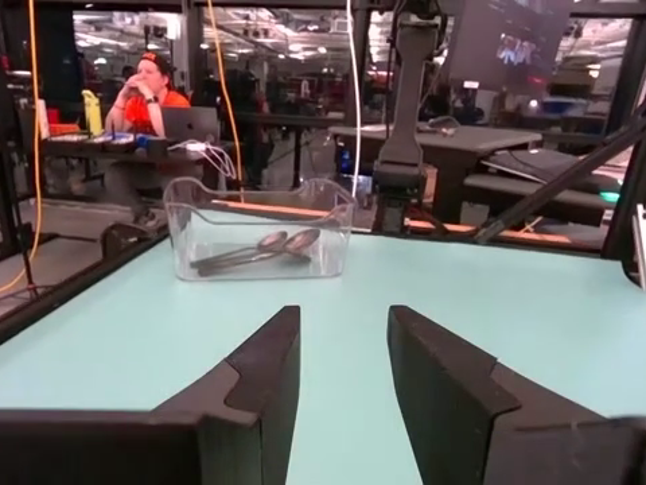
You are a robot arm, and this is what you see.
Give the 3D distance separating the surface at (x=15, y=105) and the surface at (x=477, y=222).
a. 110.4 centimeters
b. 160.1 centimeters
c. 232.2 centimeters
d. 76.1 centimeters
c. 232.2 centimeters
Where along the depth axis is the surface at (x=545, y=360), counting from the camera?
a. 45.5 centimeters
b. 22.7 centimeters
a. 45.5 centimeters
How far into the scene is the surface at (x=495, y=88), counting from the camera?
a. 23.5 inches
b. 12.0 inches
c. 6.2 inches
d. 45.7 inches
d. 45.7 inches
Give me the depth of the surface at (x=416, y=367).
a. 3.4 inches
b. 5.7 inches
a. 3.4 inches
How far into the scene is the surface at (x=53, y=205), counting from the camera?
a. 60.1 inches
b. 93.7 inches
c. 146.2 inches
c. 146.2 inches
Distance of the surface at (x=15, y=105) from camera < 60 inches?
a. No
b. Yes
a. No
